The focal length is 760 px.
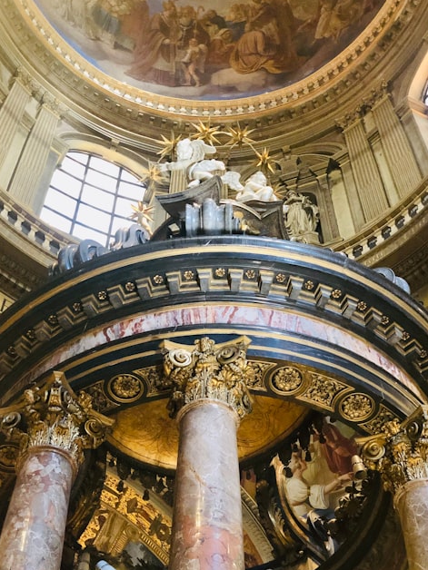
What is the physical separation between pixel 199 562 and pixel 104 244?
10.3 m

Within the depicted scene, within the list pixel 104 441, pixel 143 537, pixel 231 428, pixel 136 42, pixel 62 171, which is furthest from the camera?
pixel 136 42

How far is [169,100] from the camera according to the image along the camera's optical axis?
18560 millimetres

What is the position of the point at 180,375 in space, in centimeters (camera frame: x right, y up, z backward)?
(-29, -77, -650)

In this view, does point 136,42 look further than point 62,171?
Yes

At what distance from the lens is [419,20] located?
15906mm

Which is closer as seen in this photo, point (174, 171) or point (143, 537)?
point (143, 537)

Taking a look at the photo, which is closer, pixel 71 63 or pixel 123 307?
pixel 123 307

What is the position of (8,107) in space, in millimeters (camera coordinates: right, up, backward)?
(-4008, 3467, -14823)

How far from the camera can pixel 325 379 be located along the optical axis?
6906 mm

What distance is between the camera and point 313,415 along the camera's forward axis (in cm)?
812

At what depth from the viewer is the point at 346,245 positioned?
13454mm

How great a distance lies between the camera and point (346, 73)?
56.3ft

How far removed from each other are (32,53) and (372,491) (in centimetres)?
1262

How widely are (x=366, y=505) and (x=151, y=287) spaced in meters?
3.12

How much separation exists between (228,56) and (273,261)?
543 inches

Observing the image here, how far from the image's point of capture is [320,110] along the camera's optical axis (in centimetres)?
1738

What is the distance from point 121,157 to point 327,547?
429 inches

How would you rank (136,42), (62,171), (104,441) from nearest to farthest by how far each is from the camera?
(104,441), (62,171), (136,42)

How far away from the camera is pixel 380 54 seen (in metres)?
16.6

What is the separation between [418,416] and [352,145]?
10370mm

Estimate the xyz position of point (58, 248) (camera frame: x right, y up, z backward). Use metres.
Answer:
(-2.58, 0.61, -12.63)

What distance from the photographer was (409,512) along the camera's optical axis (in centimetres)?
617
